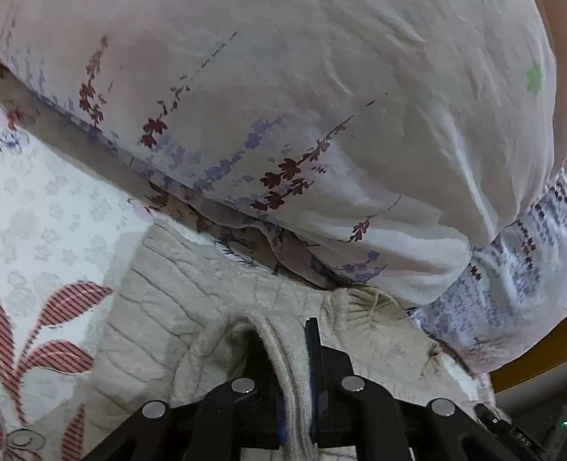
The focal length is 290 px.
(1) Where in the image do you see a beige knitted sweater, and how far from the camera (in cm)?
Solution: (187, 306), 10.7 cm
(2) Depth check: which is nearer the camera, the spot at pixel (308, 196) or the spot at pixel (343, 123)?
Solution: The spot at pixel (343, 123) is closest.
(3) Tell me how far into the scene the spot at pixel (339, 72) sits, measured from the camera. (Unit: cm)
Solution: Depth: 9.8 cm.
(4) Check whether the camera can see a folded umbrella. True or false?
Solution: False
